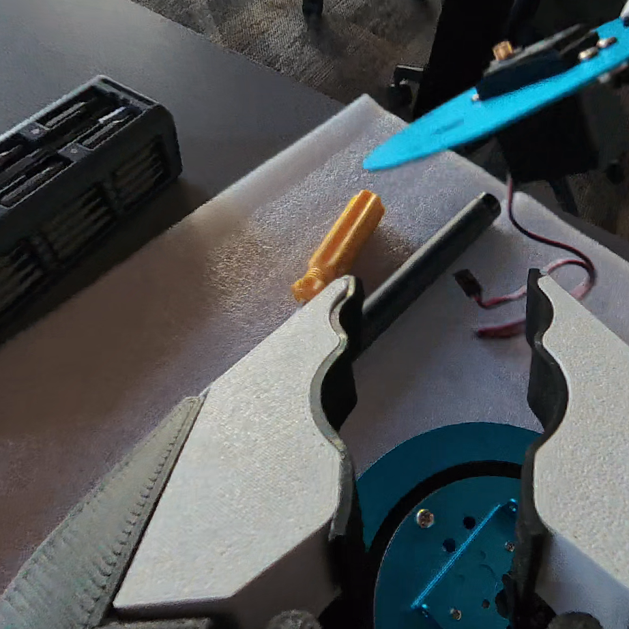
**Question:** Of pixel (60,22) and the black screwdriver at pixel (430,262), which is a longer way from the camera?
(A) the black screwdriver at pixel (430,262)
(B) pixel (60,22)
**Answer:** B

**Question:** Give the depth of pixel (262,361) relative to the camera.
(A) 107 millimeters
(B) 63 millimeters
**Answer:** A

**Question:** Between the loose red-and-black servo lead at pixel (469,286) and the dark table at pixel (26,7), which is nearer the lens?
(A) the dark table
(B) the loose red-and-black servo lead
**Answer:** B

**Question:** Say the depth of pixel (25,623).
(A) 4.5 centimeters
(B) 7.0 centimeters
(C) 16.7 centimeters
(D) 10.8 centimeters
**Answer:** B

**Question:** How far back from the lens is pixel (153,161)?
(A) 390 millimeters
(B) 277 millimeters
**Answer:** B

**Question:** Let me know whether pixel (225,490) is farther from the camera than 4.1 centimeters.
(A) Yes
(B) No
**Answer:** A

